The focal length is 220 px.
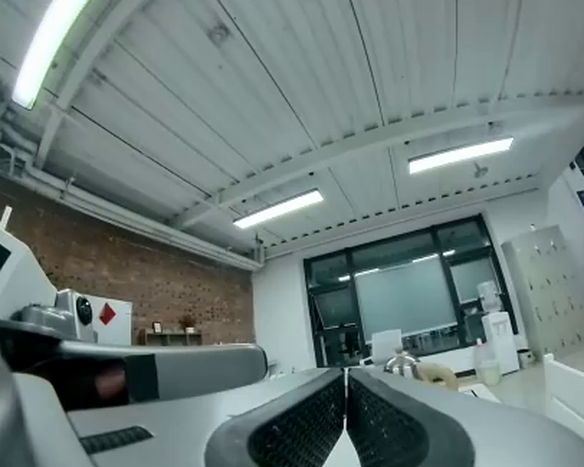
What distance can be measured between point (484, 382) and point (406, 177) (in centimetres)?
297.3

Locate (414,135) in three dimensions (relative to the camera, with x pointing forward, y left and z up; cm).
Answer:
(181.8, -113.2, 99.1)

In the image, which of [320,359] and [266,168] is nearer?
[266,168]

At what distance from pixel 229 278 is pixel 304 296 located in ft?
4.822

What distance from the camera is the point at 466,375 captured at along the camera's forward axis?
206.3 cm

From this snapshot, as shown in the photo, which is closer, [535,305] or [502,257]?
[535,305]

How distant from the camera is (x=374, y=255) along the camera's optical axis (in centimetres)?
387.5

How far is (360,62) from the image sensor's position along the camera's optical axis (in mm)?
1448

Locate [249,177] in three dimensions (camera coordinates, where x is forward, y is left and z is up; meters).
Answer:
(2.669, 0.516, 0.672)

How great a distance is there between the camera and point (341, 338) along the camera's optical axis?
142.00 inches

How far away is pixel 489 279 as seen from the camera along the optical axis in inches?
102.28

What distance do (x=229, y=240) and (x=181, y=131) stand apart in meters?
2.420

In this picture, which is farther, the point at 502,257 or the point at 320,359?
the point at 320,359

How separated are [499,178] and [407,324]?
3006mm

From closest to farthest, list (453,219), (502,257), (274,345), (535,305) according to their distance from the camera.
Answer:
(535,305)
(502,257)
(453,219)
(274,345)

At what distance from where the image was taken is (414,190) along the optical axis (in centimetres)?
299.9

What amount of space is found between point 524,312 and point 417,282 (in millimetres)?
1802

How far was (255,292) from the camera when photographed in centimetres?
452.7

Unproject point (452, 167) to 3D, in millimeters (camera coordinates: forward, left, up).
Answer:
(2477, -2168, 1010)

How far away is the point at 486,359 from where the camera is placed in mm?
1812

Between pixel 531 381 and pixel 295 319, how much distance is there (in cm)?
373.7

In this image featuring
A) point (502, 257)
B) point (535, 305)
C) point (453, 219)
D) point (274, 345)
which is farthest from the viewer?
point (274, 345)

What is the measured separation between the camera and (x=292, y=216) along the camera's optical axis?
3583mm
